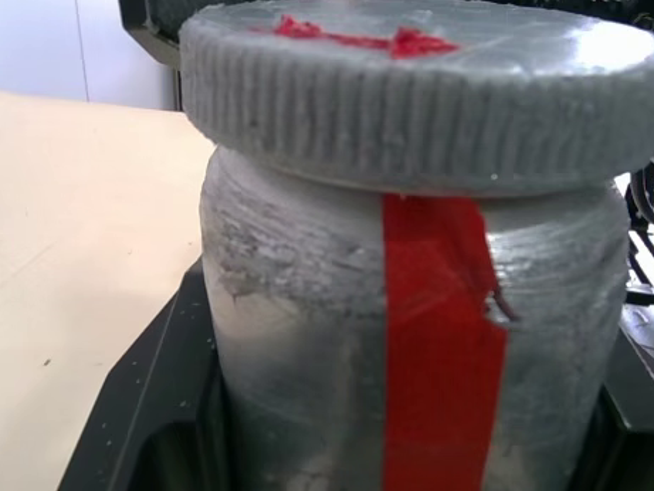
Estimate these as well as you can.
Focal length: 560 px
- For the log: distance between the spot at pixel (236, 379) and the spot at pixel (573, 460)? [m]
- 0.039 meters
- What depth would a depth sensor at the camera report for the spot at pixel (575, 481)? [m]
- 0.064 meters
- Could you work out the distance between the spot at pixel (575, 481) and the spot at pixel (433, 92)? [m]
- 0.047 meters
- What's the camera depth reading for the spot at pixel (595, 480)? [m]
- 0.063 meters
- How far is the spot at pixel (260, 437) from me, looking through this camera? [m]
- 0.062 meters
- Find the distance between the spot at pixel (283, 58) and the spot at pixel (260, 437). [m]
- 0.041 meters
